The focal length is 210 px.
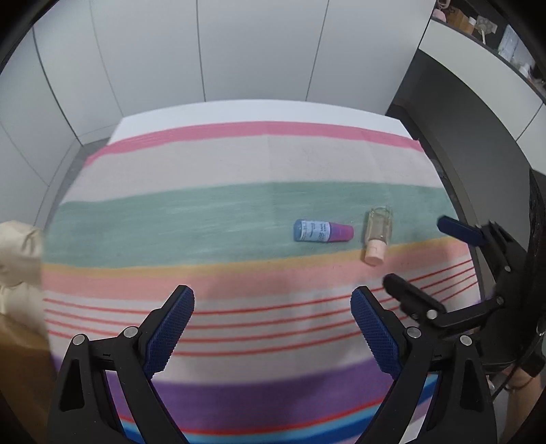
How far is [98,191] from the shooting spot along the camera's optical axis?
203 mm

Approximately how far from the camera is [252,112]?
28.5 centimetres

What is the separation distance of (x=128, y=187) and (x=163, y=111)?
6.52 inches

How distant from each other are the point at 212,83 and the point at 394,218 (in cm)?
91.3

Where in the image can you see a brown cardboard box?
(20, 376)

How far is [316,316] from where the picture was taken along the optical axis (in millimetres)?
173

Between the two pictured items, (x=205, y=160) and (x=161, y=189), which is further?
(x=205, y=160)

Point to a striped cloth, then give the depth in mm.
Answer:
(205, 225), 200 mm

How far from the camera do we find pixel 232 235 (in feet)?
0.650

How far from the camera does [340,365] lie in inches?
6.08

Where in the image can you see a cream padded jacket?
[17,260]

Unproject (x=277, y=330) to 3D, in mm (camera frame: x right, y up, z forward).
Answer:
(5, -85, 165)

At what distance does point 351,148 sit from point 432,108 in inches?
59.39

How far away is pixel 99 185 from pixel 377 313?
32.3cm

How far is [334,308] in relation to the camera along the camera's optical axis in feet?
0.579

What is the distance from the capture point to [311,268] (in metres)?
0.191

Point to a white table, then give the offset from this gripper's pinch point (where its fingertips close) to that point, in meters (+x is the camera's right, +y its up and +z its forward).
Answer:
(259, 111), offset (-0.018, 0.220, 0.157)

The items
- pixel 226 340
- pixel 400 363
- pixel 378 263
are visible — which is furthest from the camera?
pixel 378 263

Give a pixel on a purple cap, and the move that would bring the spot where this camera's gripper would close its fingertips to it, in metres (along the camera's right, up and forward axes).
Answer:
(342, 232), offset (0.068, 0.034, 0.064)

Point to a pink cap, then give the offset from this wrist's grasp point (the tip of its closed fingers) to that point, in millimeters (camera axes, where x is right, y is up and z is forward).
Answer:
(375, 252), offset (100, 14, 54)

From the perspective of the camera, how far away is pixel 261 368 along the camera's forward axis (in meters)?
0.150

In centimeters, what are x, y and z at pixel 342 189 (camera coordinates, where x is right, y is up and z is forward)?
(8.3, 5.0, 23.4)
